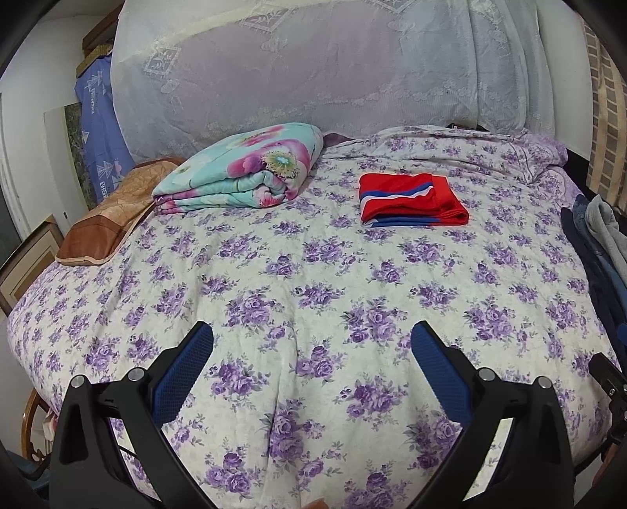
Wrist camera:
(1) Tell me how far into the scene point (370, 152) sits, measured from the camera. Roughly is fine. Use a full sentence.
Solution: From where the picture was taken, point (370, 152) is about 745mm away.
(2) Tell me how far into the scene point (196, 97) sits, measured from the camera. Roughly is fine. Use a full sentence.
Solution: From where the picture was taken, point (196, 97) is about 711mm away.
(3) Tell me how far into the scene point (175, 180) sits, measured from the camera. Roughly is fine. Use a full sentence.
Solution: From where the picture was taken, point (175, 180) is about 578mm away.
